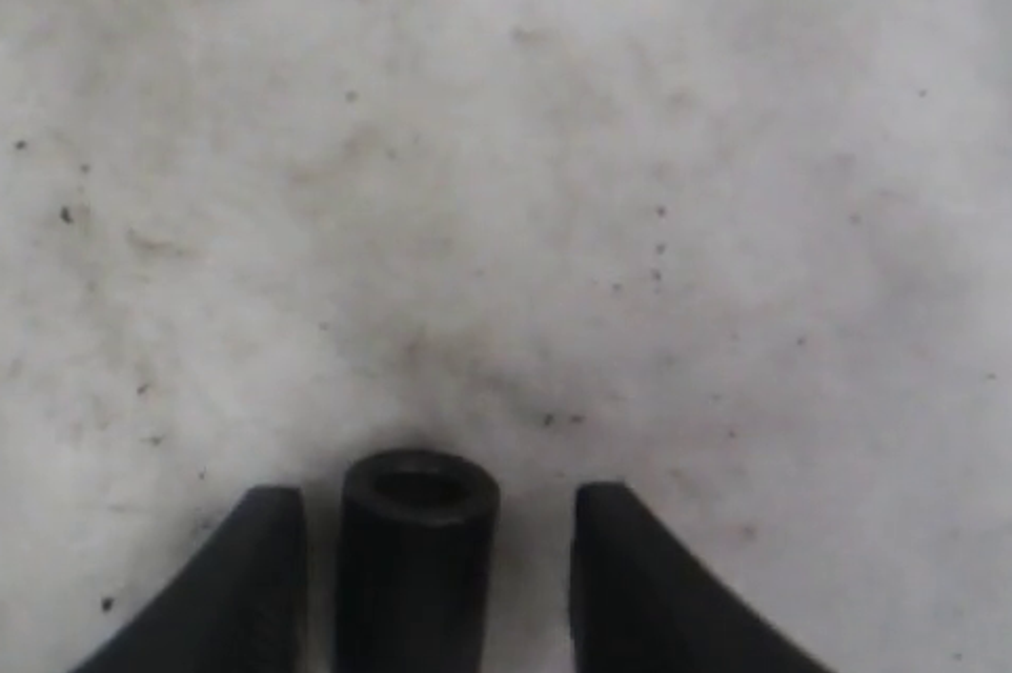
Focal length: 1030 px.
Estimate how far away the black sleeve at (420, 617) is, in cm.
11.8
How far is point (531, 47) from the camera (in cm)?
11.7
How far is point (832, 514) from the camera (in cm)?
13.7
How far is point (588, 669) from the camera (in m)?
0.109
